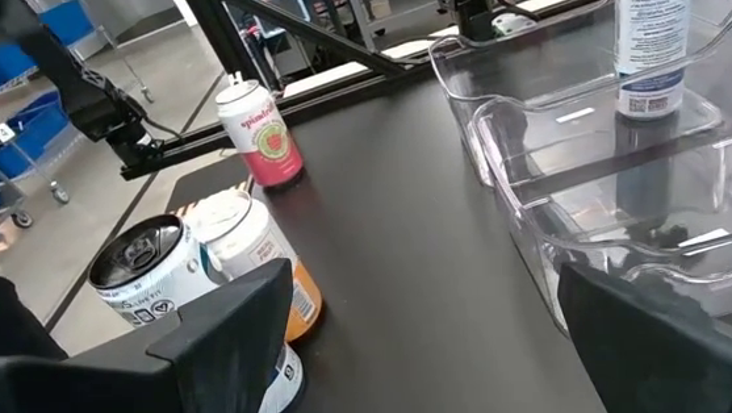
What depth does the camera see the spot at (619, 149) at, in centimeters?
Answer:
approx. 39.1 cm
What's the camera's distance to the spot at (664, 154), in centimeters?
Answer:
approx. 36.7 cm
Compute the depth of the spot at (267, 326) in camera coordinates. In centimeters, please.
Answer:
approx. 9.0 cm
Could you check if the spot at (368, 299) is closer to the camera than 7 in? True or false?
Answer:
false
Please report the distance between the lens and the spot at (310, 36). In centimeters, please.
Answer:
approx. 63.6 cm
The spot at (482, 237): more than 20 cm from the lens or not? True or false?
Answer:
true
